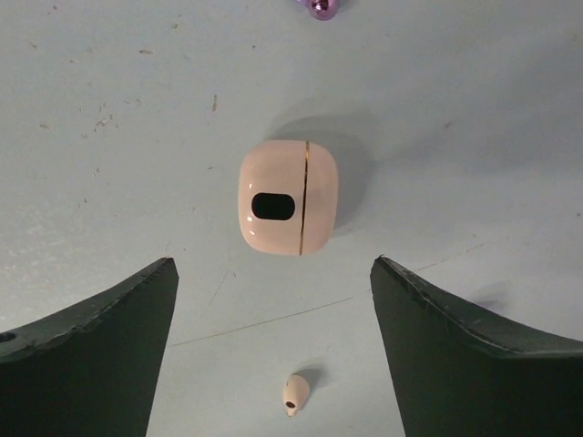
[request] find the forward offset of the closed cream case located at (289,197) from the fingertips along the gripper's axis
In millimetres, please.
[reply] I'd say 33 millimeters.
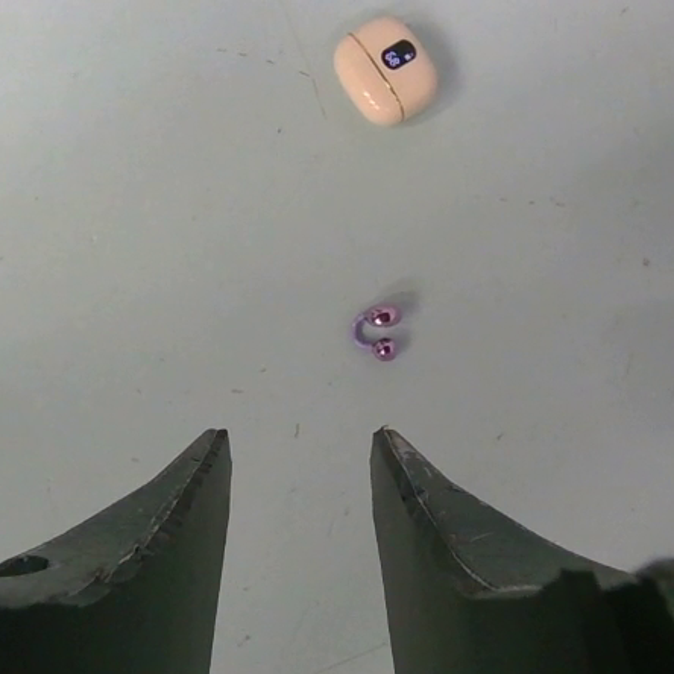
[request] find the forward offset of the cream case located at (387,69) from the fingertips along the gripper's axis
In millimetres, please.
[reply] I'd say 247 millimeters.
